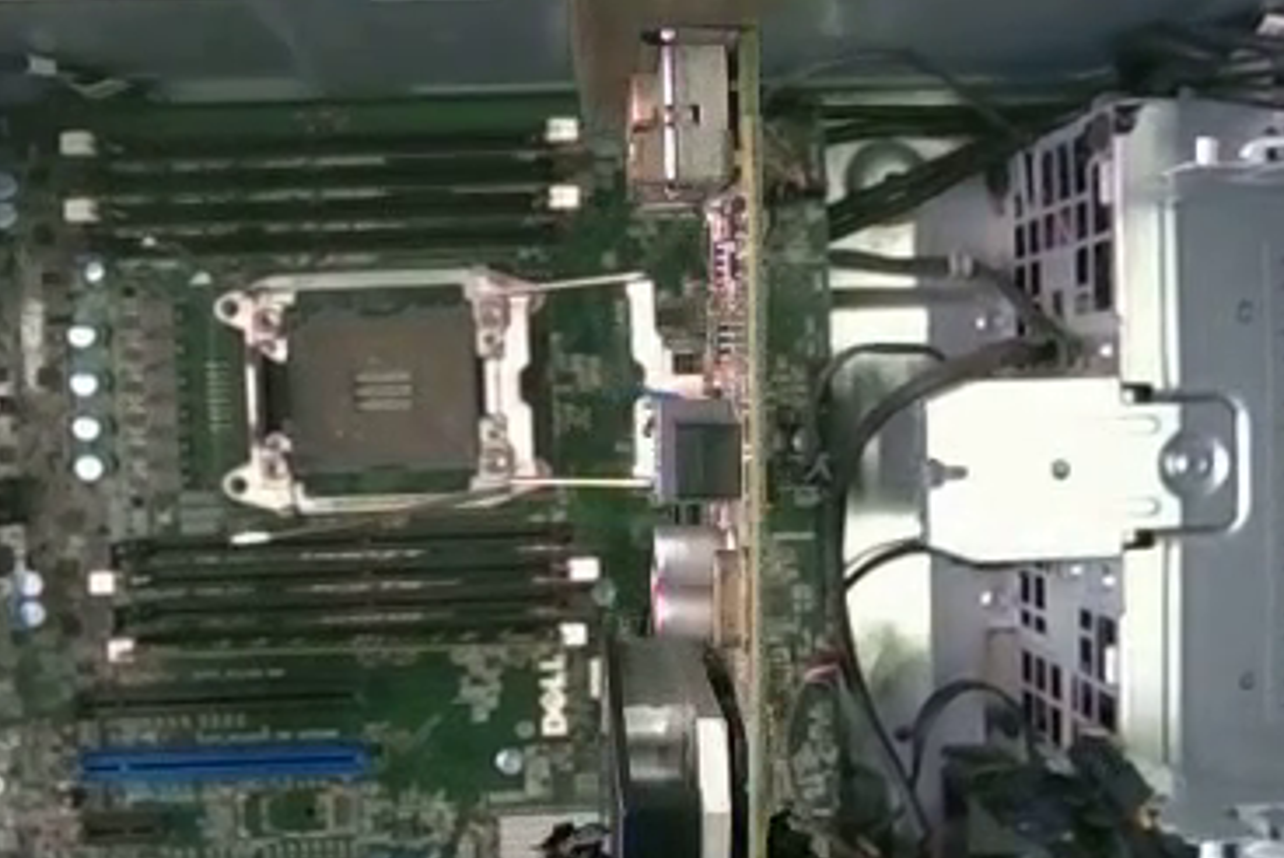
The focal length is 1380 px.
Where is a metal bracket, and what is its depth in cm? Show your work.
Location: (1047, 467)
Opposite edges: (930, 473), (1238, 464)
Size in the image = √((1238 - 930)² + (473 - 464)²) = 308 px
Physical size ≈ 8.4 cm
Distance from the camera = focal length · physical size / size in the image = 1380 · 8.4 / 308 = 37.6 cm
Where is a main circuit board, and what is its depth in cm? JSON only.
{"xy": [267, 516], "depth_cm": 43.8}
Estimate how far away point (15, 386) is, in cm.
43.4
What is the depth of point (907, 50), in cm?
38.8
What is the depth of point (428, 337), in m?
0.436
